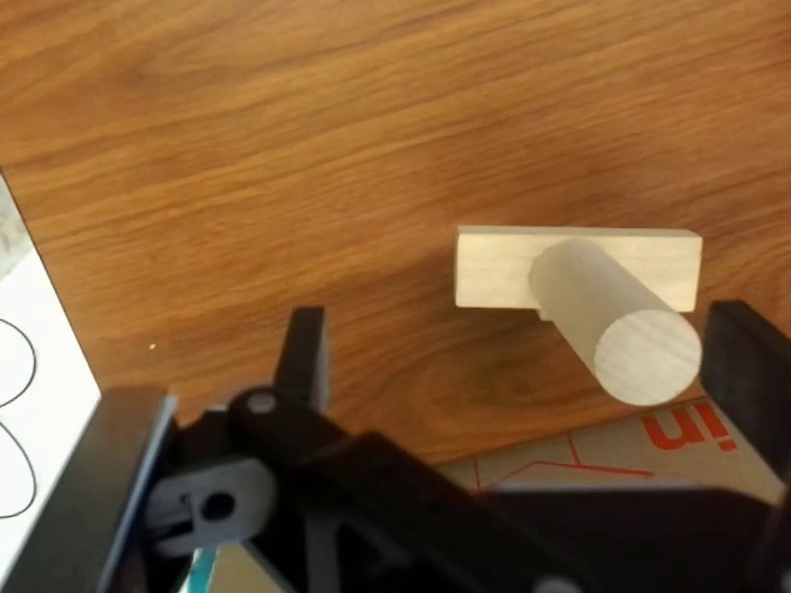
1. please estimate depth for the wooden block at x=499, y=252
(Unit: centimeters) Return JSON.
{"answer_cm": 26}
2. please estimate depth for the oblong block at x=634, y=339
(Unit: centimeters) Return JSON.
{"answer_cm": 20}
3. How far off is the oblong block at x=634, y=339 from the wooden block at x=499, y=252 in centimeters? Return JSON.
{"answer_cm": 7}
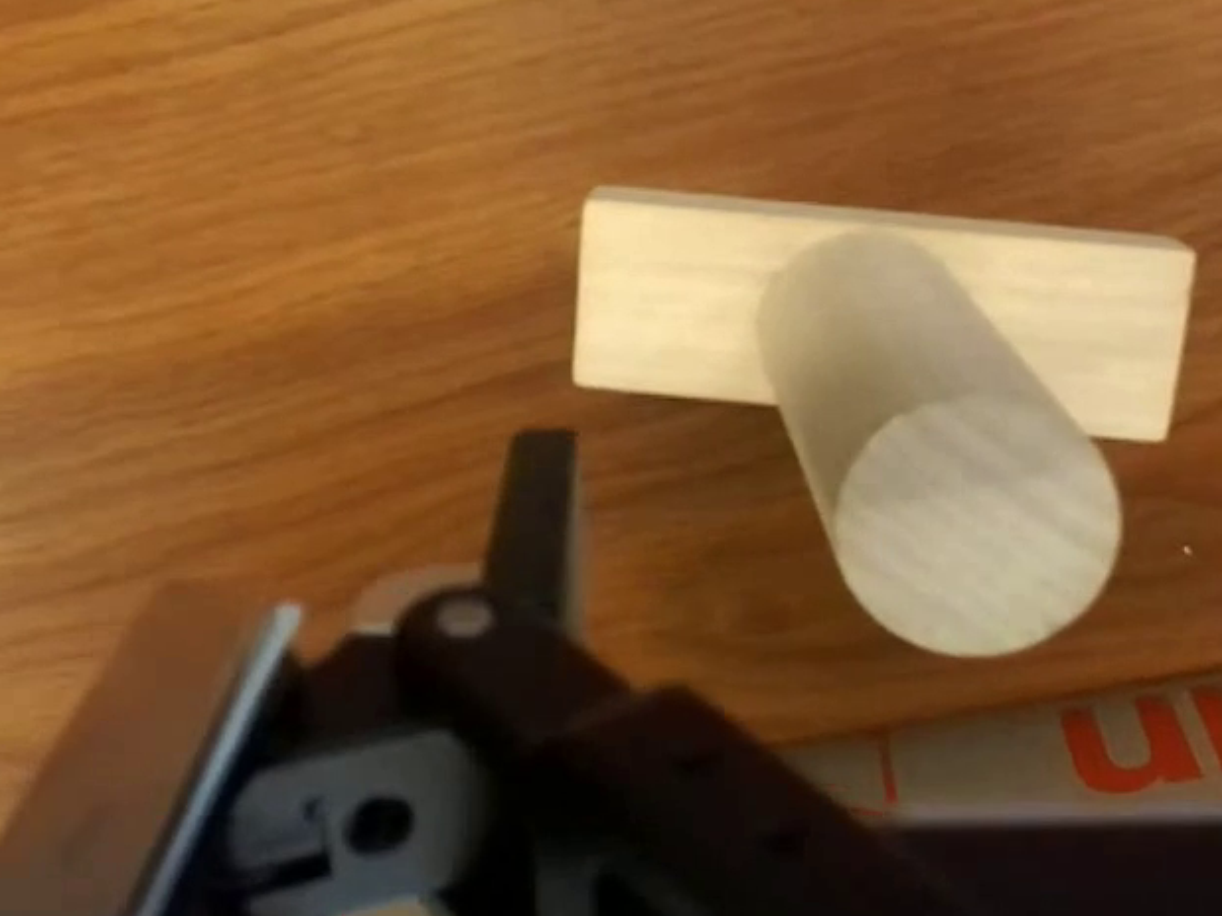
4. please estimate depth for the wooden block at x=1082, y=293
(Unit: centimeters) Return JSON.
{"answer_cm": 21}
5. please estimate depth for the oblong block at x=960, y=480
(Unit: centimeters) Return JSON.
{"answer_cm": 16}
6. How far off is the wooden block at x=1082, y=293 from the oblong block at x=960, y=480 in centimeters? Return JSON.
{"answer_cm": 6}
